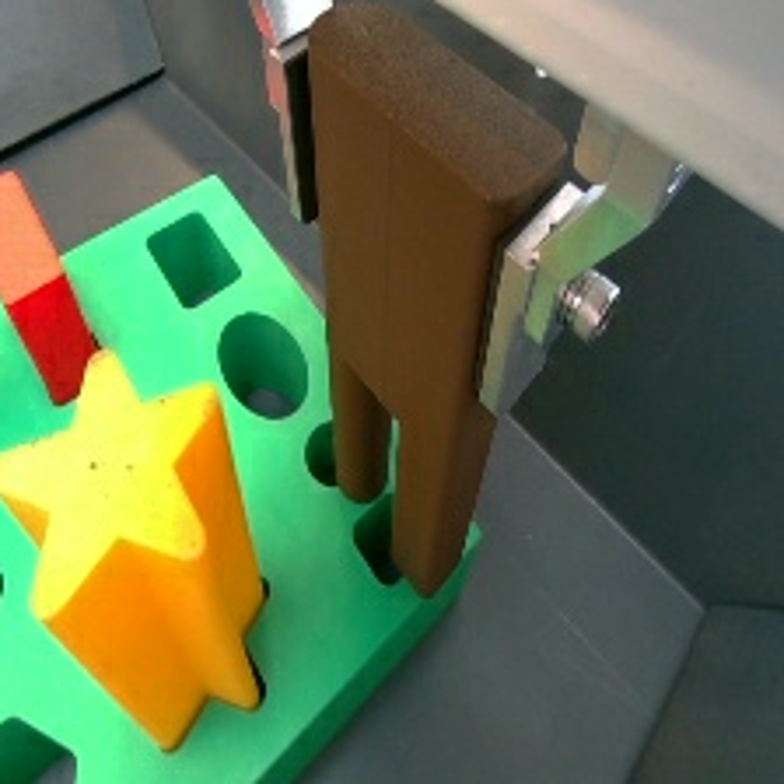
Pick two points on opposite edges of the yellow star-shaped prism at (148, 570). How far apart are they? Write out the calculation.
Real span: about 10.3 cm
Edge pixels: (84, 386), (199, 713)
Span in pixels = sqrt((199 - 84)^2 + (713 - 386)^2) = 347 px
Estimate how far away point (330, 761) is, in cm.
23.6
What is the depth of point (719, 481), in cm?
25.5
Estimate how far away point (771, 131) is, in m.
0.06
